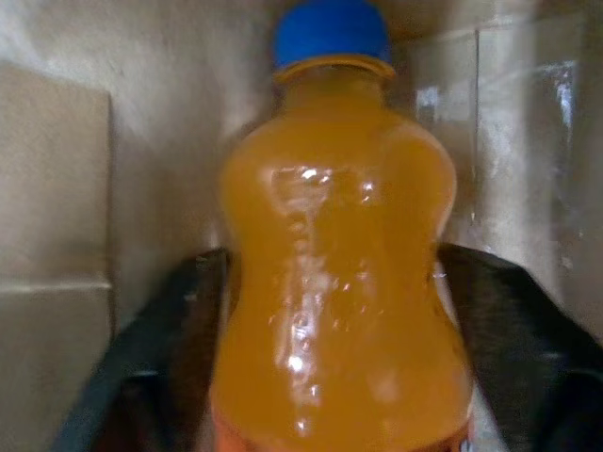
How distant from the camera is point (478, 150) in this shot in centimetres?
10.8

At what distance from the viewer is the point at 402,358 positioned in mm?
77

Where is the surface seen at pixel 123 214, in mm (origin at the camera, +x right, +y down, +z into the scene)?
(-40, -3, 86)

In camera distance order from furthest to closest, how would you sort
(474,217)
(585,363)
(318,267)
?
(474,217) → (318,267) → (585,363)

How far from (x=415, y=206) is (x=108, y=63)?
77 millimetres

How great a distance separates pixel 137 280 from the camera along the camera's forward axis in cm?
8.8

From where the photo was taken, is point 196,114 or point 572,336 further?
point 196,114

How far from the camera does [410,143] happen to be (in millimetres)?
81

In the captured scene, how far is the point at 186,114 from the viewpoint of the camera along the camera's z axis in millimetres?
96

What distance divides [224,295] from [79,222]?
3.5 cm

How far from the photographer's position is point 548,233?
0.107 meters

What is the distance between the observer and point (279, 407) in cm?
7.7

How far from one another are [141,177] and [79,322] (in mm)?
35

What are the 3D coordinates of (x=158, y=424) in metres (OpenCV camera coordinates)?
(-0.024, 0.034, 0.063)

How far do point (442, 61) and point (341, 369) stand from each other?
0.298 feet

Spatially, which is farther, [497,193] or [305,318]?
[497,193]

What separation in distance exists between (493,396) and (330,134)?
2.56 inches

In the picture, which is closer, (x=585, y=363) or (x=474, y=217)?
(x=585, y=363)

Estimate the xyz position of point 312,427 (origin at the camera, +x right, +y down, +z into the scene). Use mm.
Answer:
(3, 41, 75)

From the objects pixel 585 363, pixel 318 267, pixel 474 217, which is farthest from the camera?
pixel 474 217

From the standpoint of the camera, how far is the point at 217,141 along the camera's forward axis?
0.329ft

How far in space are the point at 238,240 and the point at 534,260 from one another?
3.40 inches

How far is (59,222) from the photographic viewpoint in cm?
7.7
